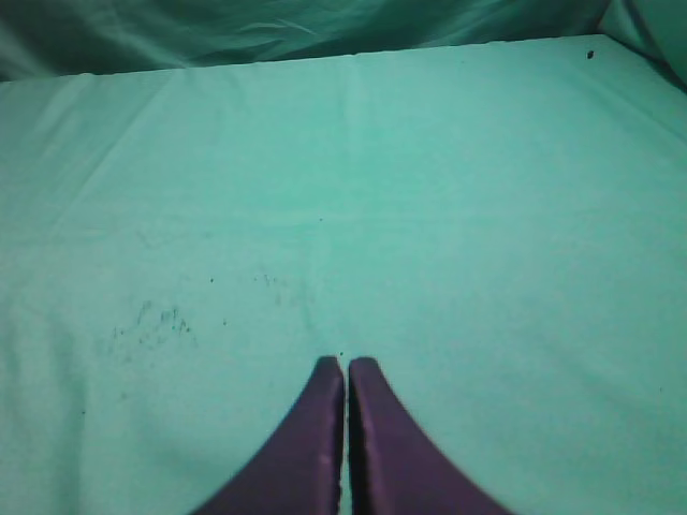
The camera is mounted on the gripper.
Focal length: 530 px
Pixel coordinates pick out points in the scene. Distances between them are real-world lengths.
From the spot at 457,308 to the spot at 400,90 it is 31.8 cm.
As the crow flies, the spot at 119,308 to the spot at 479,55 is 47.7 cm.
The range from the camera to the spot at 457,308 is 31.6 cm.
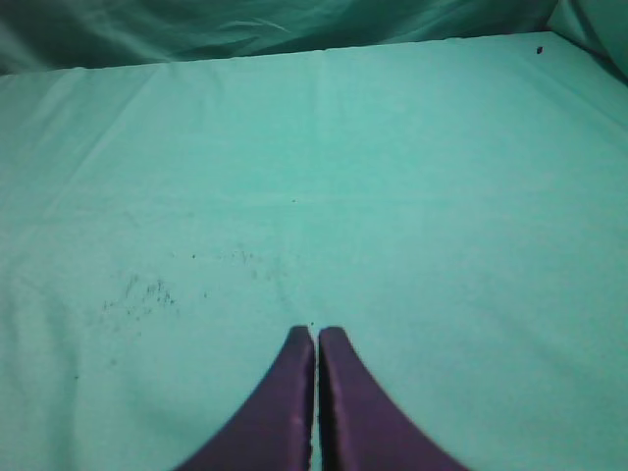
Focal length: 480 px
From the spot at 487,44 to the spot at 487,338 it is 45.1 cm.
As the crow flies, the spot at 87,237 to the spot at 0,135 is 27.2 cm.
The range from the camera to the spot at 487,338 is 27.7 cm.
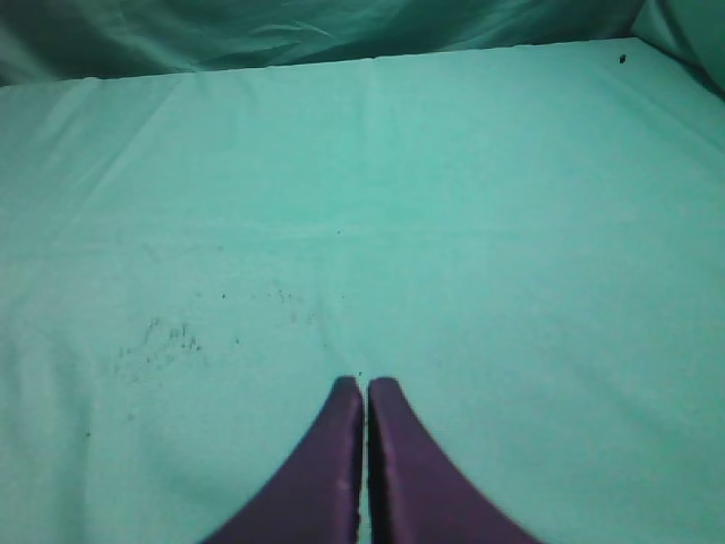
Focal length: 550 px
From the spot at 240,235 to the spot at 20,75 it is 52.8 cm.
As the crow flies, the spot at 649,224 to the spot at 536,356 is 14.2 cm.
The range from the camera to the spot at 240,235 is 41.2 cm.
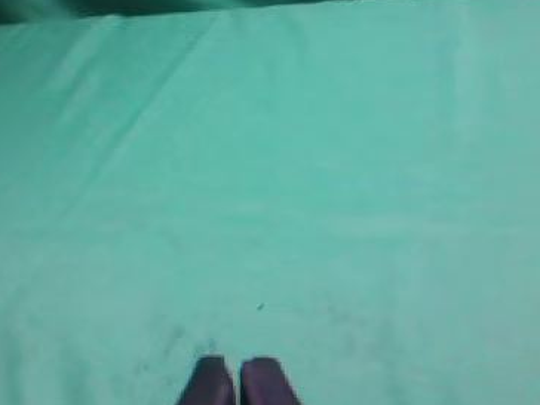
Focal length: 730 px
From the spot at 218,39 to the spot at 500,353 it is 43.7 cm.
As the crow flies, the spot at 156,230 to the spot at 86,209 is 6.2 cm.
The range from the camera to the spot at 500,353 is 32.3 cm.
